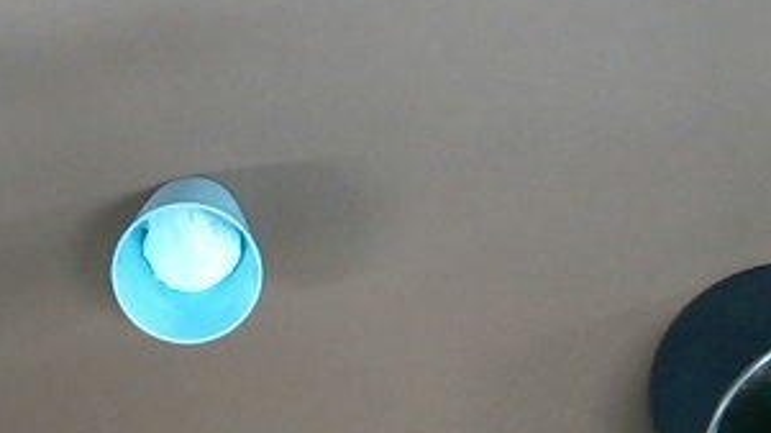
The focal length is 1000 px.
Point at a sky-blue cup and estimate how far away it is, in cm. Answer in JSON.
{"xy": [170, 316], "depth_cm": 54.0}
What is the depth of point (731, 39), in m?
0.555
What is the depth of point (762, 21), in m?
0.552
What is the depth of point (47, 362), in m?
0.606
